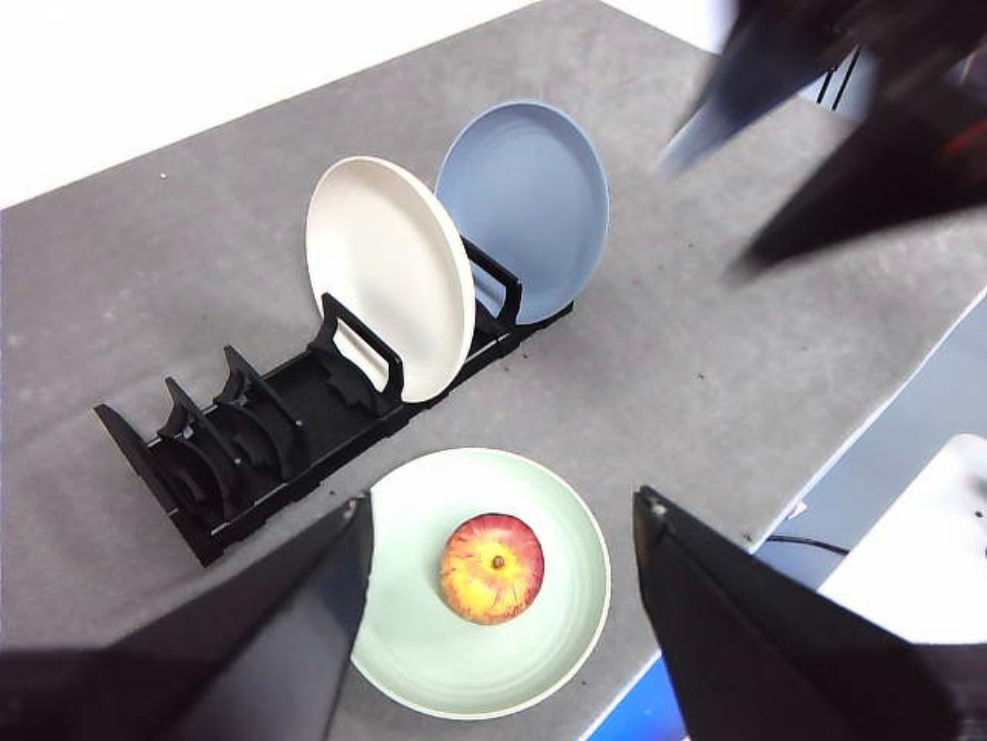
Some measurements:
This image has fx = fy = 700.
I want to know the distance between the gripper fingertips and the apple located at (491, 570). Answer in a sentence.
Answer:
From the end effector fingertips to the apple located at (491, 570) it is 350 millimeters.
